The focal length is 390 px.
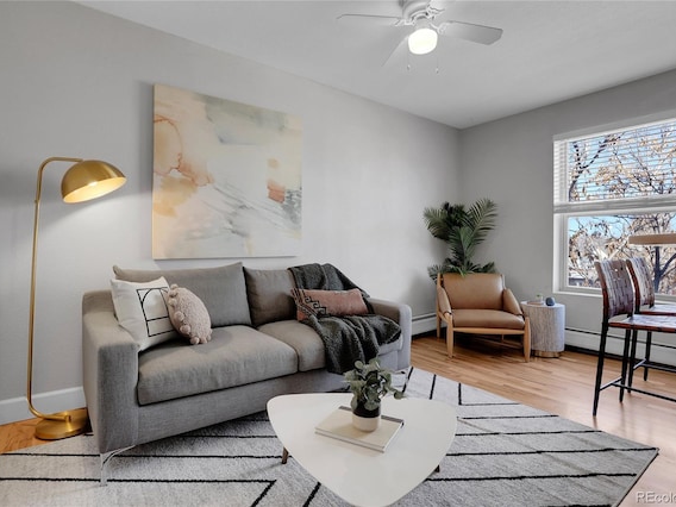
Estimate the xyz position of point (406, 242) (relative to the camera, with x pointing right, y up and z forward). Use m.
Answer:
(0.78, 0.13, 4.47)

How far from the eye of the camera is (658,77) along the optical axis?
347 cm

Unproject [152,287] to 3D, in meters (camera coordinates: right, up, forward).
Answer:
(-1.09, -0.20, 2.27)

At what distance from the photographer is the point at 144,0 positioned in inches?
94.7

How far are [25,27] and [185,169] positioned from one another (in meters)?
1.17

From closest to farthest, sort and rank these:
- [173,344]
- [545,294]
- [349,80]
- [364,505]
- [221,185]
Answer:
[364,505]
[173,344]
[221,185]
[349,80]
[545,294]

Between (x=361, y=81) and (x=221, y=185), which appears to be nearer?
(x=221, y=185)

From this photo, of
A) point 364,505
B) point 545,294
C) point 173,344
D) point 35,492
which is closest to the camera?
point 364,505

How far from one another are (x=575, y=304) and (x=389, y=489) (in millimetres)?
3666

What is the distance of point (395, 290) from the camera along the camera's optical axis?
4.35 m

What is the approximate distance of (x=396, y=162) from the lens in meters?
4.37

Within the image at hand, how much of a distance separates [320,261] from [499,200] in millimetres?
2402

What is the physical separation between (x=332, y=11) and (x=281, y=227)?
1660mm

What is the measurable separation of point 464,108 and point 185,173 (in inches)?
123

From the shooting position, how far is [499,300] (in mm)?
4145

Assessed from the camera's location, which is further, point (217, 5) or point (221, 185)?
point (221, 185)

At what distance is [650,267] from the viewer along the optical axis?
12.0ft

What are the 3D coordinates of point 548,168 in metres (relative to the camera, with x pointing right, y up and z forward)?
(2.26, 0.92, 4.24)

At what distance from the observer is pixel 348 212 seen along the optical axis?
3.93m

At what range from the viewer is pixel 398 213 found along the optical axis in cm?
440

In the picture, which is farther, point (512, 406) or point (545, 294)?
point (545, 294)

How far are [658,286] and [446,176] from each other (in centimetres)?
242

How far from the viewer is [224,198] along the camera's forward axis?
3033 mm
